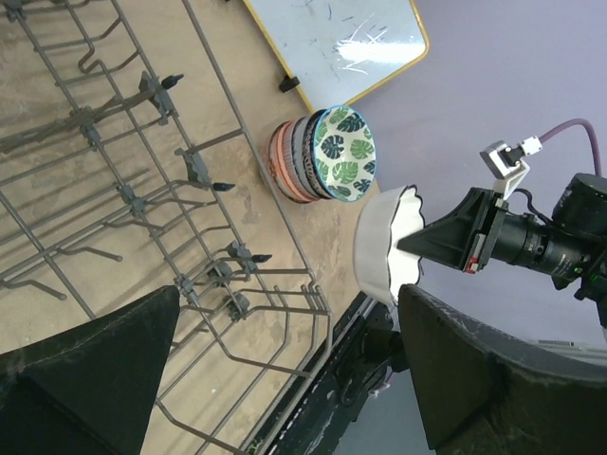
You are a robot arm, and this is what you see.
1. Is the point at (358, 19) farther from the camera than the point at (171, 291), or is it the other way around?
The point at (358, 19).
2. camera to the point at (574, 16) distance pls
Roughly 532 millimetres.
3. Tell me how far it is between the point at (299, 326) and the point at (358, 19).
Roughly 473 millimetres.
4. what's the gap in depth from the point at (400, 312) to the point at (302, 322)
Roughly 437 millimetres.
5. How far does the camera sit from the point at (322, 69)?
Roughly 578 millimetres.
6. Determine the distance from the point at (574, 16) to the point at (302, 322).
Roughly 607 millimetres.
7. how far away is the point at (299, 326) from the camera in this shot
Roughly 574 millimetres.
